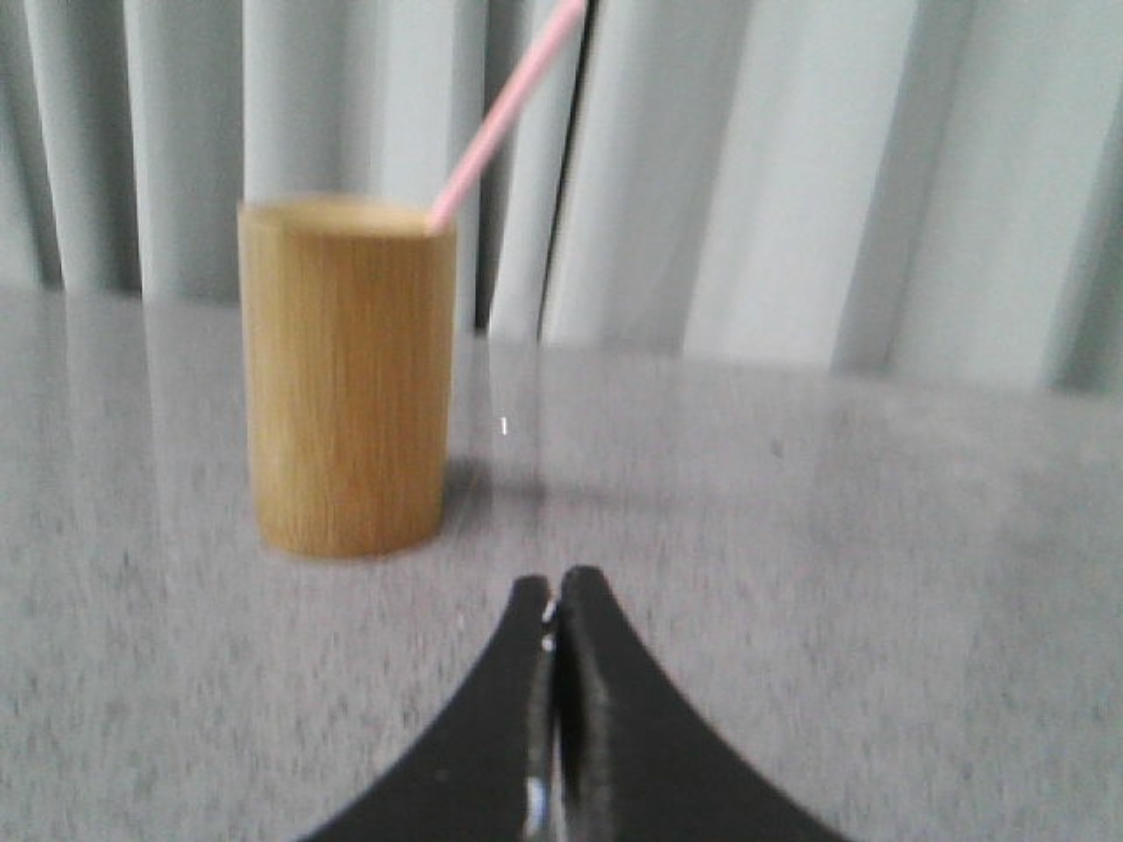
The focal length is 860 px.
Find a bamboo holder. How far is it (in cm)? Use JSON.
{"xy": [348, 288], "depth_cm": 30.5}
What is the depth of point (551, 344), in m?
0.692
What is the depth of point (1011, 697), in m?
0.296
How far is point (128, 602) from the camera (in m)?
0.304
